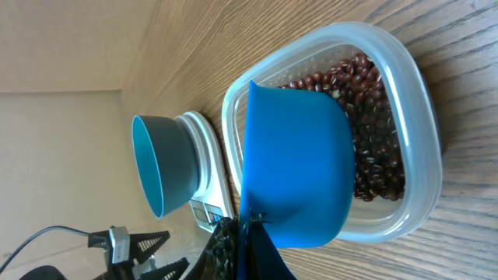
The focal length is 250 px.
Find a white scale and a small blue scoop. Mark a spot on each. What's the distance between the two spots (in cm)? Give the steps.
White scale: pixel (210, 201), depth ≈ 41.4 cm
Small blue scoop: pixel (298, 171), depth ≈ 10.8 cm
Gap across the image ≈ 12.0 cm
Depth gap = 41.4 - 10.8 = 30.6 cm
Total distance = √(gap across the image² + depth gap²) = √(12.0² + 30.6²) = 32.9 cm
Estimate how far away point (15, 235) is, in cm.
89.1
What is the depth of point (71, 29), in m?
0.582
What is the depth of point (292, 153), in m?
0.110
